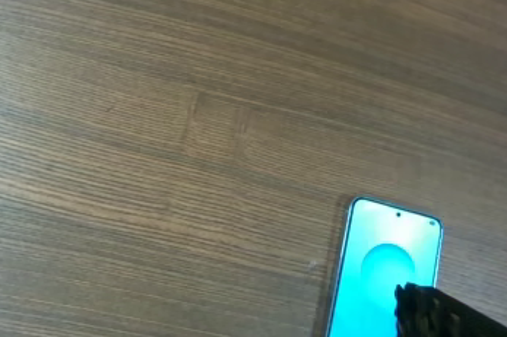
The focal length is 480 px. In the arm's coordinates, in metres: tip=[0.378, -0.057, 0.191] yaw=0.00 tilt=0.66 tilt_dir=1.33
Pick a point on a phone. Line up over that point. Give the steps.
Phone: at (393, 238)
Spot straight below the gripper: (125, 252)
Error right in the image: about 0.180 m
Error up in the image: about 0.010 m
Image right, in the arm's axes = (cos(yaw), sin(yaw)) = (cos(0.00), sin(0.00)) = (1.000, 0.000)
Image up, in the arm's axes = (-sin(yaw), cos(yaw)) = (0.000, 1.000)
Move = error right * image right + error up * image up = 0.180 * (1.000, 0.000) + 0.010 * (0.000, 1.000) = (0.180, 0.010) m
Target = tip + move = (0.378, -0.057) + (0.180, 0.010) = (0.558, -0.047) m
Length of the move = sqrt(0.180^2 + 0.010^2) = 0.180 m
Already lined up (within 0.02 m)? 0.180 >= 0.02, so no
